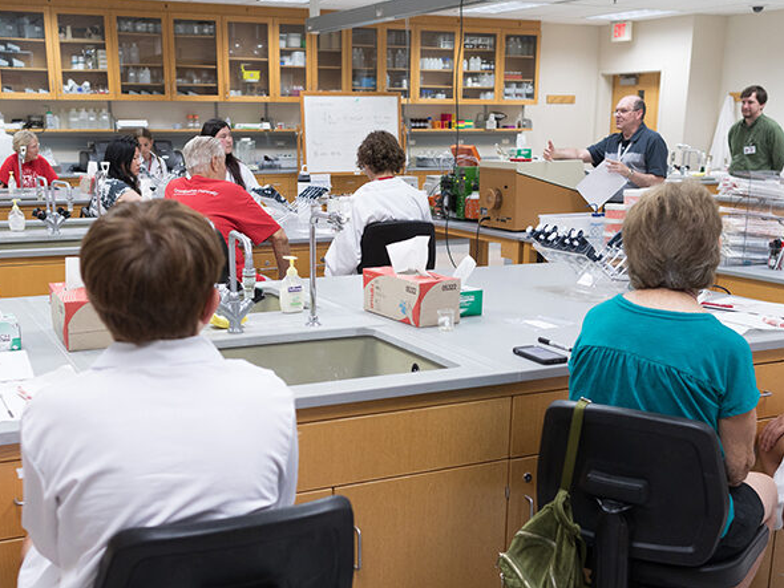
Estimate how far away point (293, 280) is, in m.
2.40
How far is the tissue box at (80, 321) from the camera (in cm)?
194.2
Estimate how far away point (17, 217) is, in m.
4.44
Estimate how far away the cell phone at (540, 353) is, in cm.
190.0
